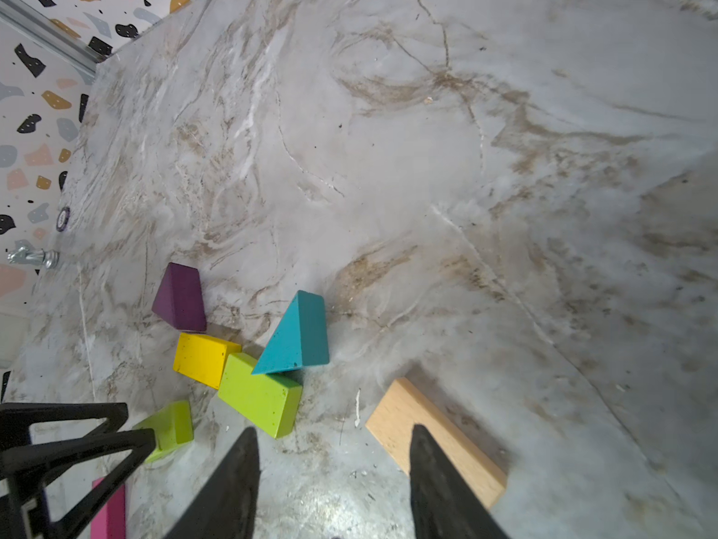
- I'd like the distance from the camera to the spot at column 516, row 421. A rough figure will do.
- 15 cm
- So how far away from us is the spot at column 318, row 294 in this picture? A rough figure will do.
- 21 cm
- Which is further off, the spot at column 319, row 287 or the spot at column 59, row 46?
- The spot at column 59, row 46
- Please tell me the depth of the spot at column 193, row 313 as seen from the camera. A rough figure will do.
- 25 cm
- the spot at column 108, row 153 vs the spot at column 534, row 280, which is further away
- The spot at column 108, row 153
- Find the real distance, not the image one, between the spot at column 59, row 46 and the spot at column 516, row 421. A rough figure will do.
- 83 cm
